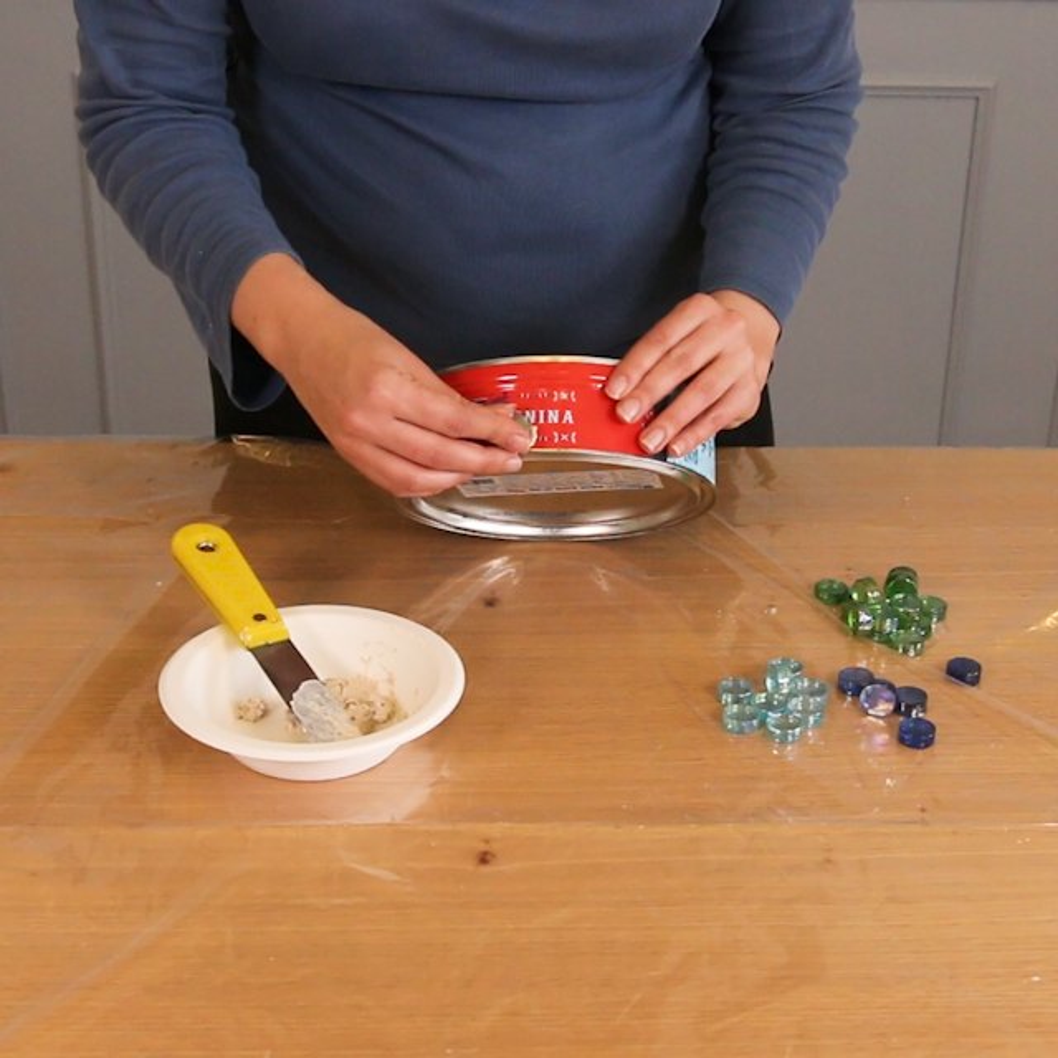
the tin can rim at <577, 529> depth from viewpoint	1.52 meters
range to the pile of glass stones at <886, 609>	1.38 meters
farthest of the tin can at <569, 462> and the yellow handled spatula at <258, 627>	the tin can
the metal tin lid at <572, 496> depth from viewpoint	1.55 meters
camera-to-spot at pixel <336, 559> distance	1.48 meters
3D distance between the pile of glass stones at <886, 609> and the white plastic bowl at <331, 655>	0.34 meters
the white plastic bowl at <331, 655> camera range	1.34 meters
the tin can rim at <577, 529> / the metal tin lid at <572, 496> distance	0.04 meters
